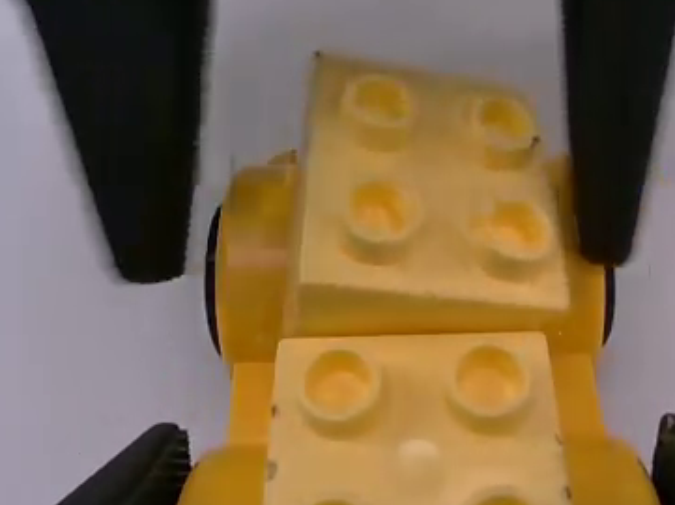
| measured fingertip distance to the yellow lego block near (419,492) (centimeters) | 2 |
